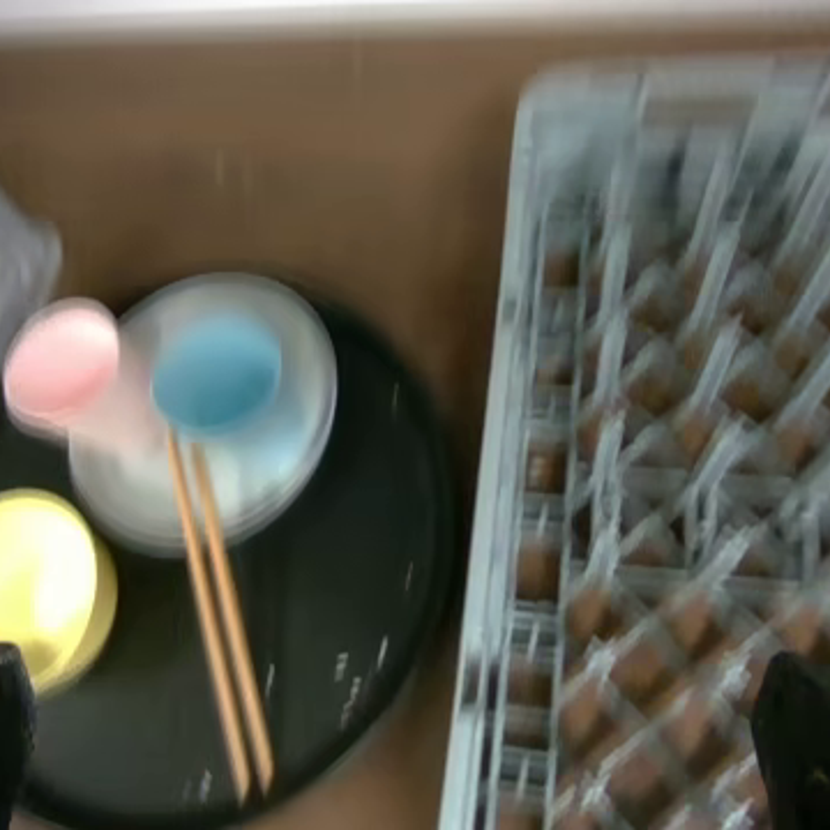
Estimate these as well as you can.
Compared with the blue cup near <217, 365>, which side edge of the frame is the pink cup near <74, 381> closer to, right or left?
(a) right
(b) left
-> b
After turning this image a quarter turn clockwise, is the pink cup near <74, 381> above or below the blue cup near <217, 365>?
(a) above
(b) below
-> a
